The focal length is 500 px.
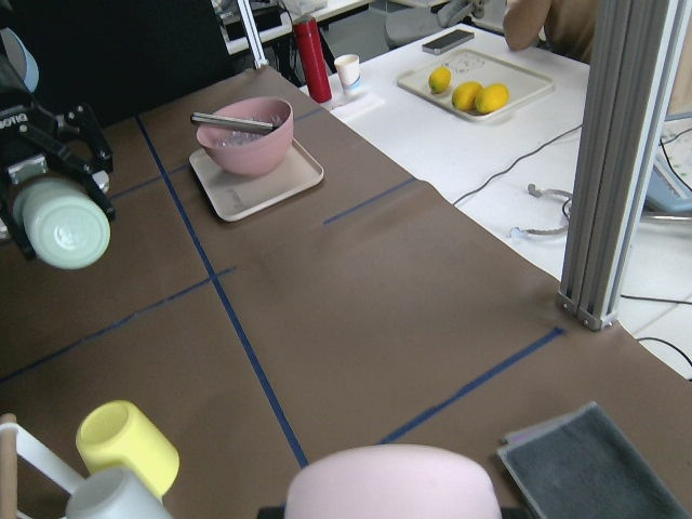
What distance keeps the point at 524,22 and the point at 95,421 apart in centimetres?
145.3

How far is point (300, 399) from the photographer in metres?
0.62

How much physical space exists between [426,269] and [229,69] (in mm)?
1057

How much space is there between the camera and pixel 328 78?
1.42m

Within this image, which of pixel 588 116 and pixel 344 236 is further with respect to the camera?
pixel 344 236

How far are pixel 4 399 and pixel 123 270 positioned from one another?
265 mm

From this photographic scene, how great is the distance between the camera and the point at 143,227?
97.0cm

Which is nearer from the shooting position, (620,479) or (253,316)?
(620,479)

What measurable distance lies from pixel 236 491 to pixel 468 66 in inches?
50.93

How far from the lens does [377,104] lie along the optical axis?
1377 millimetres

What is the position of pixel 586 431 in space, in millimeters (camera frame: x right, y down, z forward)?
(242, 176, 505)

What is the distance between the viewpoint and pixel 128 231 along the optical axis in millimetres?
967

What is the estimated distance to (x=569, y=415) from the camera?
1.712ft

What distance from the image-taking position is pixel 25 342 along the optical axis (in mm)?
789

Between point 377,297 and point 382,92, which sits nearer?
point 377,297

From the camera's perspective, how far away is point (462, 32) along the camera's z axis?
1.63 m

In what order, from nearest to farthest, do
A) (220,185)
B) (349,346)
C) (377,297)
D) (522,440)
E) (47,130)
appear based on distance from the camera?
(47,130) → (522,440) → (349,346) → (377,297) → (220,185)

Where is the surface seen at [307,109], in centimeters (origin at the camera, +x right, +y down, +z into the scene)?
(-9.6, -35.9, 121.2)

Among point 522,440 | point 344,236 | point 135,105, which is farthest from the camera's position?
point 135,105

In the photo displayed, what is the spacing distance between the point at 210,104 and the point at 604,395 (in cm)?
118.7

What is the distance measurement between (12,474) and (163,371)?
0.28 metres

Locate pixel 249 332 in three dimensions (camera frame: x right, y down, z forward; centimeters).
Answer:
(-14.0, 10.7, 71.4)

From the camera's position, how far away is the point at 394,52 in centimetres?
162.5
